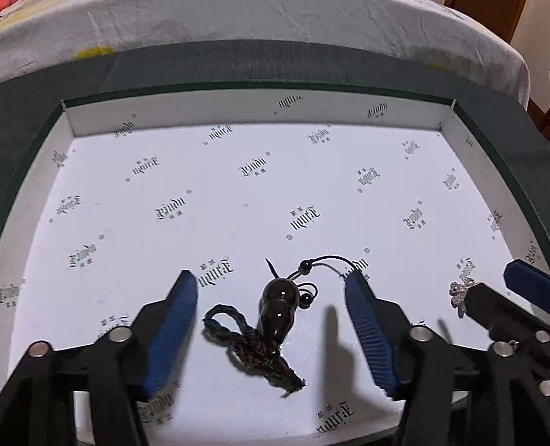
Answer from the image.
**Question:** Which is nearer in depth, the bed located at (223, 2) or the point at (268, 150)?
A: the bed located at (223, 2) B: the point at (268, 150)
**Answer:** B

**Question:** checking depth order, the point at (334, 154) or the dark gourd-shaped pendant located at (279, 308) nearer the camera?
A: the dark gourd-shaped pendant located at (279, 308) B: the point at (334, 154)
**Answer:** A

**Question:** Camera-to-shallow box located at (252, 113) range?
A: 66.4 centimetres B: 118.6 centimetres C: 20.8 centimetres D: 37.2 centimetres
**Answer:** C

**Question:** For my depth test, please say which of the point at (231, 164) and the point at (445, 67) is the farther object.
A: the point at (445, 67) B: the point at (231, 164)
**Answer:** A

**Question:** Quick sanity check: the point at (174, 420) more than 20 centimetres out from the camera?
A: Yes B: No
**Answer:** B

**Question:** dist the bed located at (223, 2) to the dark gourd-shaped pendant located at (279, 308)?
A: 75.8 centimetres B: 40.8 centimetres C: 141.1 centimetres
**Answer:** B

